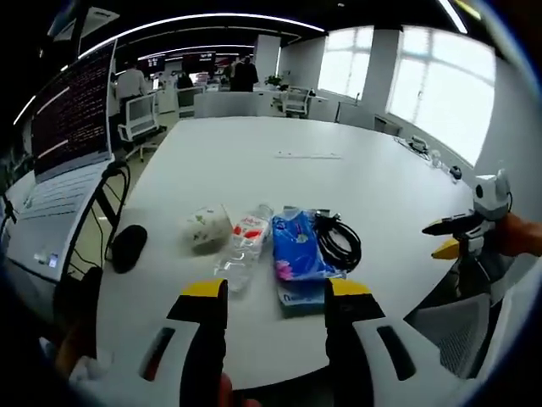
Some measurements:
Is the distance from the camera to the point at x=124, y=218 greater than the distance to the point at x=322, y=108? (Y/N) N
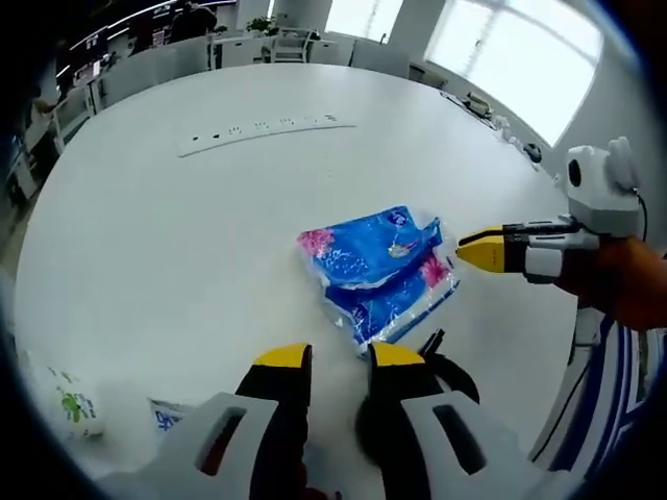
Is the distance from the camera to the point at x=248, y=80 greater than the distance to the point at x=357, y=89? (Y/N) N
